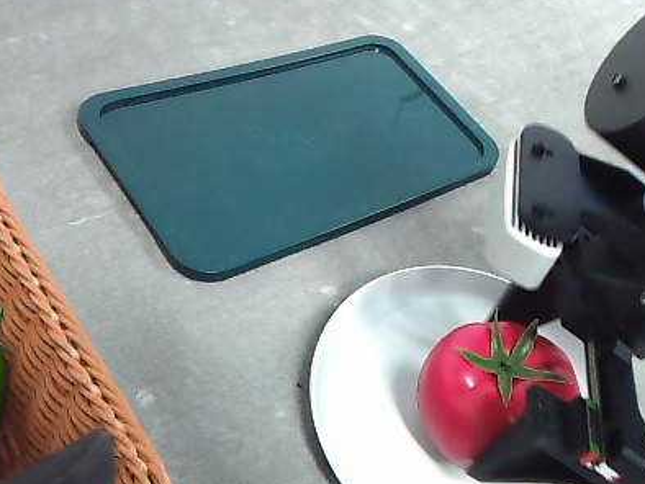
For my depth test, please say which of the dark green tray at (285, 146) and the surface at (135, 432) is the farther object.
the dark green tray at (285, 146)
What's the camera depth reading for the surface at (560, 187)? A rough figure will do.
0.30 metres
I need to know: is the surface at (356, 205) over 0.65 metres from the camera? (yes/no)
no
